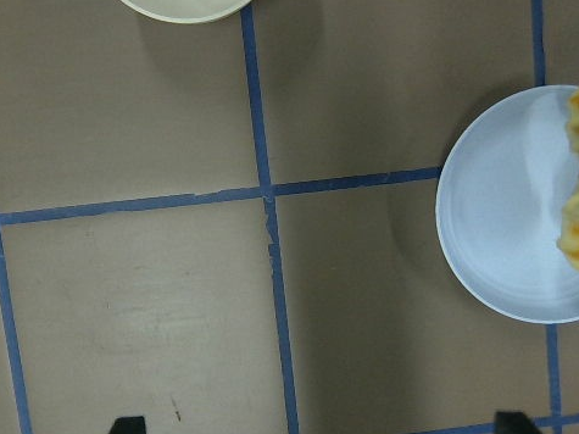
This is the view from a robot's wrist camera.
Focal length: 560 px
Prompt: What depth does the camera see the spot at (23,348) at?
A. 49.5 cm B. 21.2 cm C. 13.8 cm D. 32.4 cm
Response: A

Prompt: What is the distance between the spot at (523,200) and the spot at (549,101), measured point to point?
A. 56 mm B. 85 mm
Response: B

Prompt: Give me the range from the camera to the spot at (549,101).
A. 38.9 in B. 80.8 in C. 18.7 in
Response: C

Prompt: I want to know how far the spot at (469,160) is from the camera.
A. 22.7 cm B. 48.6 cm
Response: B

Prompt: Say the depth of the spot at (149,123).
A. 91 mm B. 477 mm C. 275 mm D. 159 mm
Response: B

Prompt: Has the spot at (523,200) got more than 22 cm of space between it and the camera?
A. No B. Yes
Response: B

